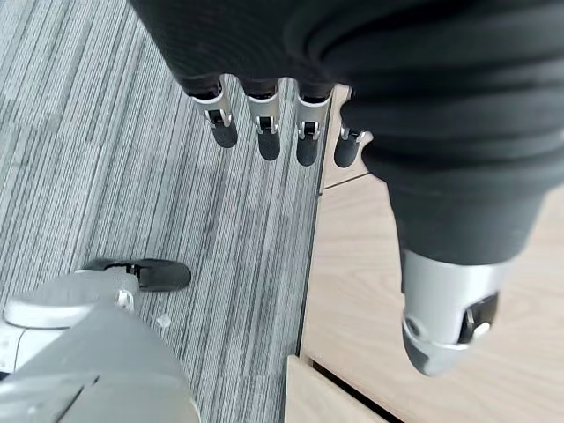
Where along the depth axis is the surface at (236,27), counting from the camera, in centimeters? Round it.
Approximately 6 centimeters.
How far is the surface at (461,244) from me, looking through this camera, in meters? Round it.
The camera is 0.06 meters from the surface at (461,244).
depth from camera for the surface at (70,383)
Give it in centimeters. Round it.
13 centimeters from the camera.
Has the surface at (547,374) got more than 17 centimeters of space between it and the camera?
Yes
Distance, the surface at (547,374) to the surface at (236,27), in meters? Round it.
I get 0.42 meters.
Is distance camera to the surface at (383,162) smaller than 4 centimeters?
No
